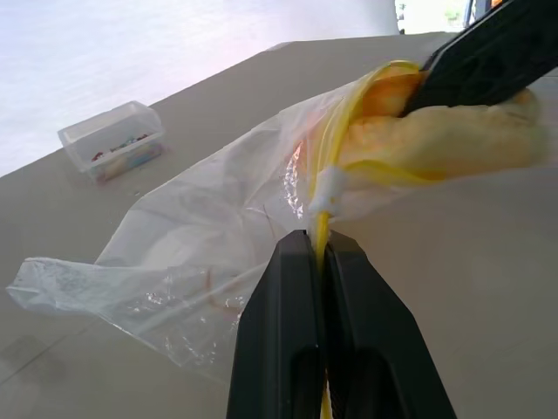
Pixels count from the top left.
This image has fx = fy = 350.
Tell me the distance between the camera and point <419, 160>. No need to be exact. Say it as you would aloud.
Ten centimetres.

Can you tell me whether point <497, 68> or point <320, 230> is closer to the camera?
Point <320, 230>.

Quick check: how far is point <320, 230> from point <43, 346>? No need to be exact. Say it as you would aloud.
Twenty-two centimetres.

I'd like to know which is nearer the camera: point <43, 346> or point <167, 48>.
Point <43, 346>.

